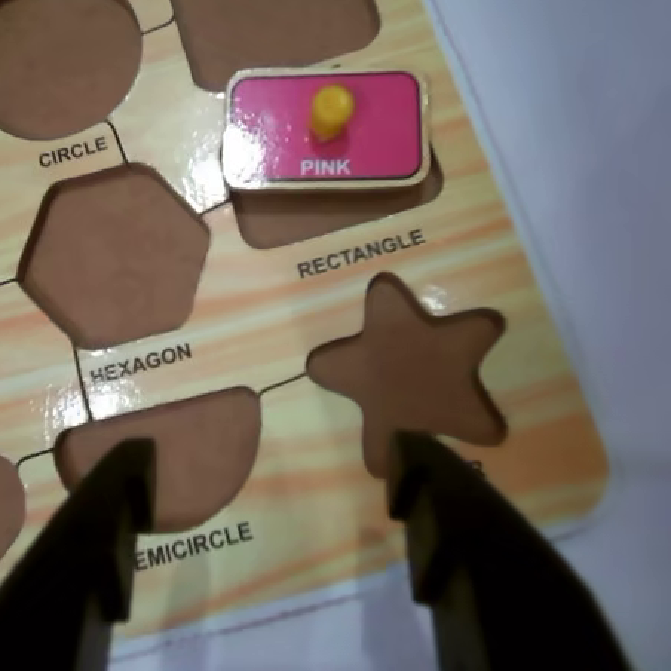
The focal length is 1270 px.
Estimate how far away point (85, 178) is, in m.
0.461
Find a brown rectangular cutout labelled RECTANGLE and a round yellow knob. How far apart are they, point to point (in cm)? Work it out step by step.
Brown rectangular cutout labelled RECTANGLE: pixel (337, 218), depth ≈ 43.8 cm
Round yellow knob: pixel (328, 129), depth ≈ 43.2 cm
Offset across the image ≈ 3.0 cm
Depth offset = 43.8 − 43.2 = 0.6 cm
Total distance = √(offset across the image² + depth offset²) = √(3.0² + 0.6²) = 3.1 cm
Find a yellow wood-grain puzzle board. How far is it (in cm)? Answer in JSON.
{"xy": [3, 250], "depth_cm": 45.8}
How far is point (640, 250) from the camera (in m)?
0.419
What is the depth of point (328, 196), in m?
0.442
